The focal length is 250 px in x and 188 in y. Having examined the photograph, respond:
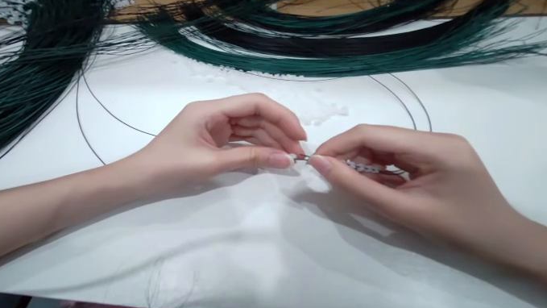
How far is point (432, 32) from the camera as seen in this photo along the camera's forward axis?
0.335 meters

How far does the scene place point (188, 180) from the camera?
0.152 metres

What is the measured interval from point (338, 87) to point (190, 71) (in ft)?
0.532

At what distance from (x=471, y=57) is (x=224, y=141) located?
0.962ft

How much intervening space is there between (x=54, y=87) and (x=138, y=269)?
0.258 m

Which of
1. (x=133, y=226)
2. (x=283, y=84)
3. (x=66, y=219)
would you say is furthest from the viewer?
(x=283, y=84)

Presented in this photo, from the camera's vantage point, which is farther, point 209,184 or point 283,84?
point 283,84

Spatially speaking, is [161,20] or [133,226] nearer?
[133,226]

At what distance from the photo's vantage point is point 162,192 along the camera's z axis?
0.157m

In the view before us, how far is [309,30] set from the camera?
311mm

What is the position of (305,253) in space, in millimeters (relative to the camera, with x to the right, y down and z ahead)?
(19, 85, 182)

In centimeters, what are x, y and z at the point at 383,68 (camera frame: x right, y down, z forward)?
(11.4, -12.1, 28.1)

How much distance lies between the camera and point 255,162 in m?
0.171

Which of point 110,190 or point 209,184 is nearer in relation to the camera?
point 110,190

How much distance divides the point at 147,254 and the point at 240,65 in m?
0.254

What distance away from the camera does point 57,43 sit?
0.238 metres

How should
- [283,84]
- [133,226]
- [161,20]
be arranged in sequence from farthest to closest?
1. [161,20]
2. [283,84]
3. [133,226]

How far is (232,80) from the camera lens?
0.867 ft

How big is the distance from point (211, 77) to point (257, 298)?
254mm

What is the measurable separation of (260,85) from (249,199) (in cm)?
15.5

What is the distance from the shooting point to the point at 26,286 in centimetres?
15.3

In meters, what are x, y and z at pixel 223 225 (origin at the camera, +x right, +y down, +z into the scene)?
(-0.036, 0.067, 0.186)

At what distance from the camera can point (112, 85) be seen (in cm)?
25.3
